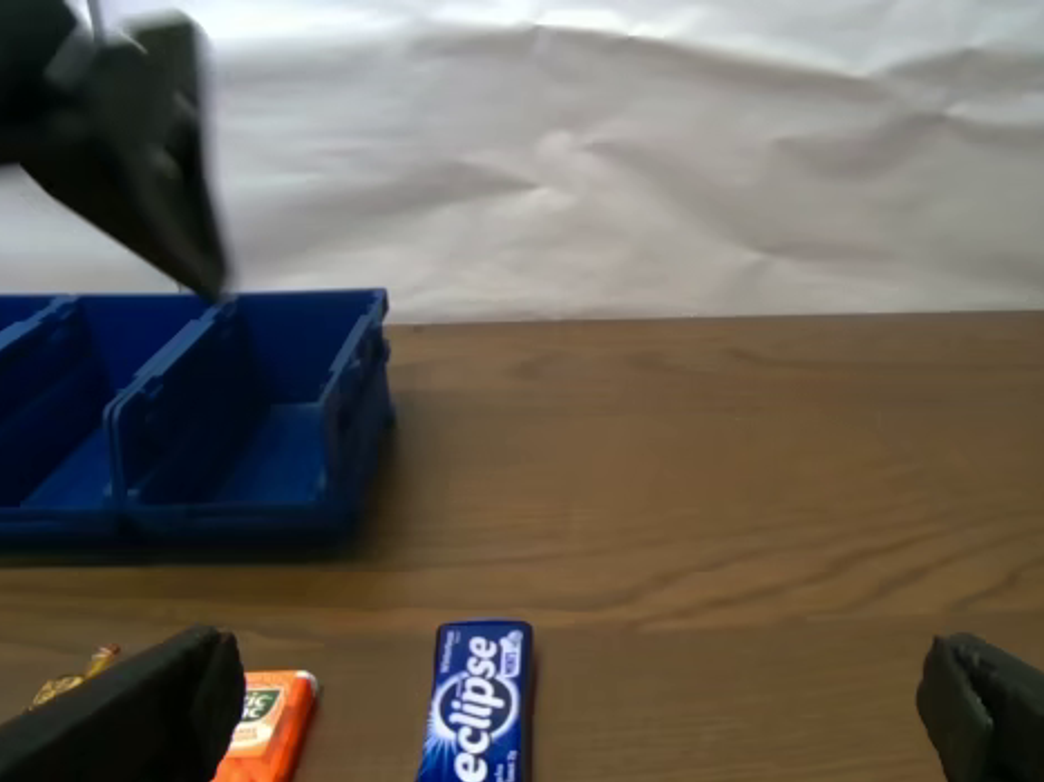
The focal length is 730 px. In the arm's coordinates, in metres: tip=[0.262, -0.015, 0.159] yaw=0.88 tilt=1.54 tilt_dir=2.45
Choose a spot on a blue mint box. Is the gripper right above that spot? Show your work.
Blue mint box: pixel (475, 767)
Going straight down, the gripper lands: below the picture
Error right in the picture ≈ -0.039 m
Error up in the picture ≈ 0.079 m
Picture right, in the arm's axes = (cos(yaw), sin(yaw)) = (cos(0.88), sin(0.88)) = (0.637, 0.771)
Picture up, in the arm's axes = (-sin(yaw), cos(yaw)) = (-0.771, 0.637)
Move = error right × picture right + error up × picture up = -0.039 × (0.637, 0.771) + 0.079 × (-0.771, 0.637) = (-0.086, 0.020) m
Goal = tip + move = (0.262, -0.015) + (-0.086, 0.020) = (0.176, 0.005) m
Length of the move = √((-0.086)² + 0.020²) = 0.088 m
Lined up (within 0.02 m)? 0.088 ≥ 0.02, so no
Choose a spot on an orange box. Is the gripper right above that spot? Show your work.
Orange box: pixel (282, 691)
Going straight down, the gripper lands: below the picture
Error right in the picture ≈ -0.119 m
Error up in the picture ≈ 0.112 m
Picture right, in the arm's axes = (cos(yaw), sin(yaw)) = (cos(0.88), sin(0.88)) = (0.637, 0.771)
Picture up, in the arm's axes = (-sin(yaw), cos(yaw)) = (-0.771, 0.637)
Move = error right × picture right + error up × picture up = -0.119 × (0.637, 0.771) + 0.112 × (-0.771, 0.637) = (-0.162, -0.020) m
Goal = tip + move = (0.262, -0.015) + (-0.162, -0.020) = (0.100, -0.035) m
Length of the move = √((-0.162)² + (-0.020)²) = 0.163 m
Lined up (within 0.02 m)? 0.163 ≥ 0.02, so no
